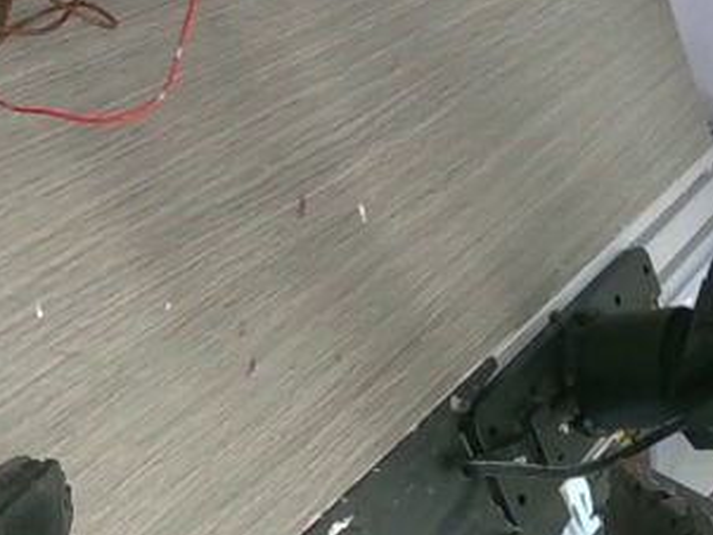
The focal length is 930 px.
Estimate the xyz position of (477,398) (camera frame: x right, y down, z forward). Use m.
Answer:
(0.059, 0.064, 0.449)

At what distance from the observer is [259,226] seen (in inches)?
14.78

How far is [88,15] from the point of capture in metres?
0.336

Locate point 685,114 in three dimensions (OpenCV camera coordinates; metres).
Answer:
(0.227, -0.104, 0.654)

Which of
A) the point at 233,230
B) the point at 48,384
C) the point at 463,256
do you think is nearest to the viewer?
the point at 48,384

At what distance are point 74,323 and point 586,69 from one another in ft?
1.212

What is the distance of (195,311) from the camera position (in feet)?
1.139

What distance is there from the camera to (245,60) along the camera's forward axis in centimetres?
38.3

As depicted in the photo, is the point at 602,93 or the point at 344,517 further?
the point at 602,93

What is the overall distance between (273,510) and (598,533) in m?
0.229

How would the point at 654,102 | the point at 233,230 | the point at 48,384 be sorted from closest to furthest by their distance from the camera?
the point at 48,384 → the point at 233,230 → the point at 654,102

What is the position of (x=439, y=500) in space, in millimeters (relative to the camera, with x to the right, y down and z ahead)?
(38, 108, 423)

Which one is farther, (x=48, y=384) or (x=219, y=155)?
(x=219, y=155)

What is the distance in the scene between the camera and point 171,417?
33.3cm

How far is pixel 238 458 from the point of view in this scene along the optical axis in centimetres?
35.0

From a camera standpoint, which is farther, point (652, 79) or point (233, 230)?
point (652, 79)

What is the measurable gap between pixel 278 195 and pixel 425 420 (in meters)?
0.125

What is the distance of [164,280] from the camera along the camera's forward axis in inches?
13.39

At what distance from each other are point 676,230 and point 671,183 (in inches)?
1.26

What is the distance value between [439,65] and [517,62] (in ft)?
0.224

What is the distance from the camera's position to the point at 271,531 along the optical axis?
0.355 metres

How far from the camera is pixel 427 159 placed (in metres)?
0.453

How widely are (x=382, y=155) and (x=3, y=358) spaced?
0.660 feet
